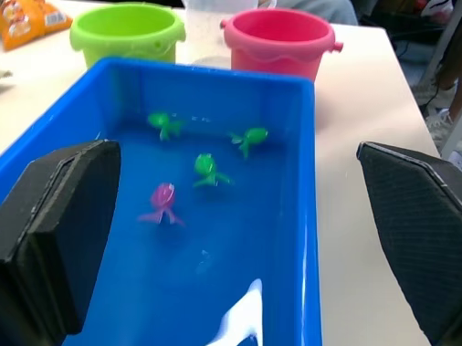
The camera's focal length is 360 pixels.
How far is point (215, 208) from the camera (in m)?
0.26
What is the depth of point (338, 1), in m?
0.91
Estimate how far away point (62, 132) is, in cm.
26.2
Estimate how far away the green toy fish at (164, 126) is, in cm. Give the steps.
Real size: about 3.3 cm
Endpoints: (148, 118), (178, 134)
Size in the image = sqrt((178 - 148)^2 + (134 - 118)^2) = 34 px
Distance from the camera = focal length * real size / size in the image = 360 * 3.3 / 34 = 34.9 cm
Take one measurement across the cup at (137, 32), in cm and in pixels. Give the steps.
Real size: about 10.8 cm
Endpoints: (70, 37), (184, 30)
Size in the image = sqrt((184 - 70)^2 + (37 - 30)^2) = 114 px
